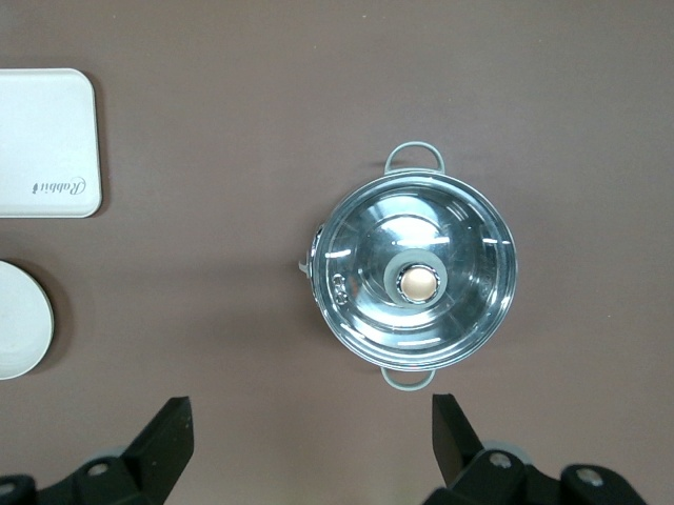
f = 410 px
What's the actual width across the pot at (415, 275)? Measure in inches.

Around 9.5 inches across.

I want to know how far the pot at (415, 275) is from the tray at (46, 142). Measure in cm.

That's roughly 59.5 centimeters.

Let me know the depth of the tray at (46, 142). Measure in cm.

The tray at (46, 142) sits about 62.0 centimeters away.

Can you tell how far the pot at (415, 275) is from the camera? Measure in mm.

Roughly 433 millimeters from the viewpoint.

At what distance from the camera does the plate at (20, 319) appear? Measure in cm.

Estimated at 64.8 centimeters.

